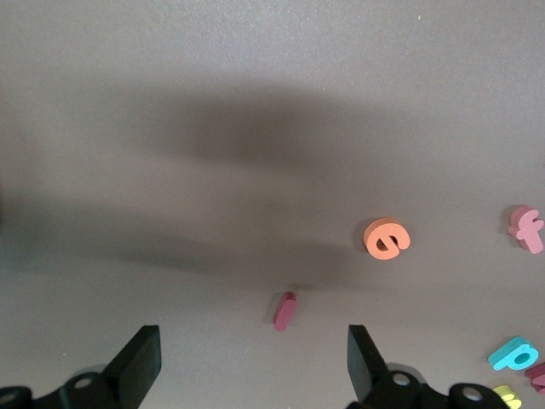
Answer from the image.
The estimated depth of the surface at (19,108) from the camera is 162 millimeters.
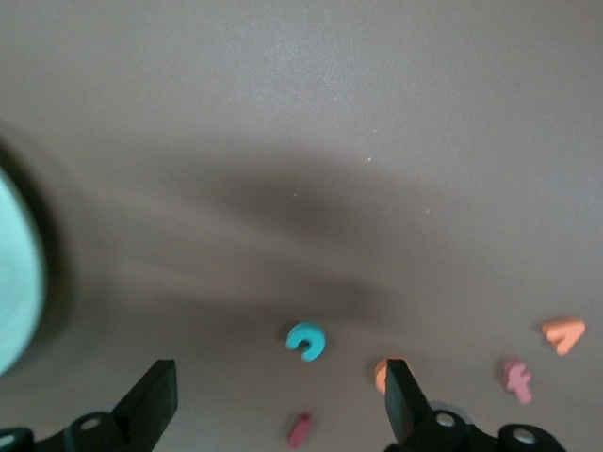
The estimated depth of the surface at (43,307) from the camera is 238 millimeters.
